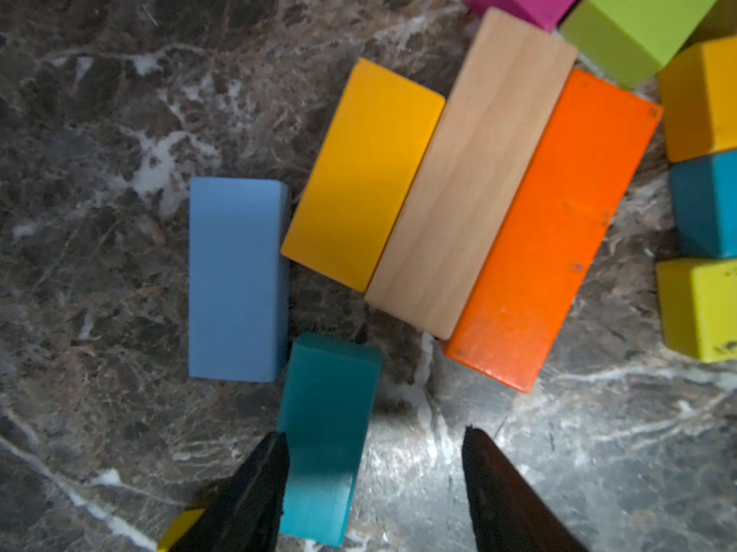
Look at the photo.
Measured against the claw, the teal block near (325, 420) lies left.
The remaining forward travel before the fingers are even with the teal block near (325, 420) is 6 millimetres.
